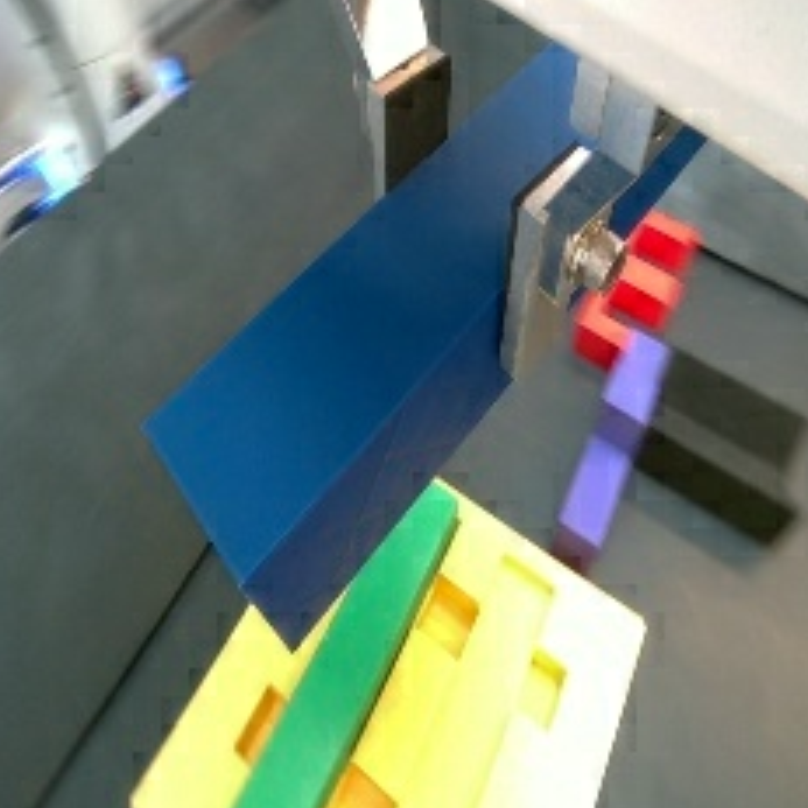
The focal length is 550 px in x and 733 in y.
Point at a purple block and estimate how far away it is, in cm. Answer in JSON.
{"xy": [599, 477], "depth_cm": 39.2}
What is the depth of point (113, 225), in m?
0.39
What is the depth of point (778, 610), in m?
0.42
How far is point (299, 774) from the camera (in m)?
0.29
